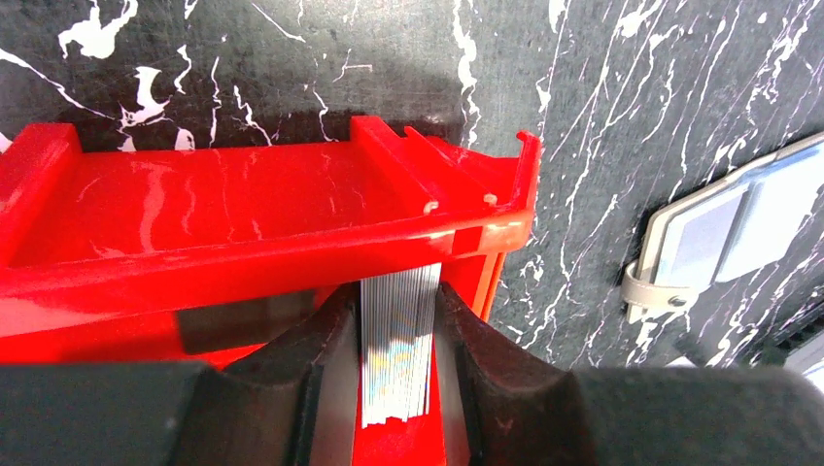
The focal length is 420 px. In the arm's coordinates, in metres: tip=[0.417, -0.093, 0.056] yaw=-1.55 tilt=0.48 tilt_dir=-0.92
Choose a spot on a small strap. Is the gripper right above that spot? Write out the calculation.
Small strap: at (653, 296)
Where the gripper would land: (397, 286)
Error right in the picture ≈ 0.178 m
Error up in the picture ≈ -0.079 m
Picture right, in the arm's axes = (cos(yaw), sin(yaw)) = (cos(-1.55), sin(-1.55)) = (0.021, -1.000)
Picture up, in the arm's axes = (-sin(yaw), cos(yaw)) = (1.000, 0.021)
Move = error right × picture right + error up × picture up = 0.178 × (0.021, -1.000) + (-0.079) × (1.000, 0.021) = (-0.075, -0.180) m
New position = tip + move = (0.417, -0.093) + (-0.075, -0.180) = (0.342, -0.273) m
Distance to move = √((-0.075)² + (-0.180)²) = 0.195 m
Lined up (within 0.02 m)? 0.195 ≥ 0.02, so no
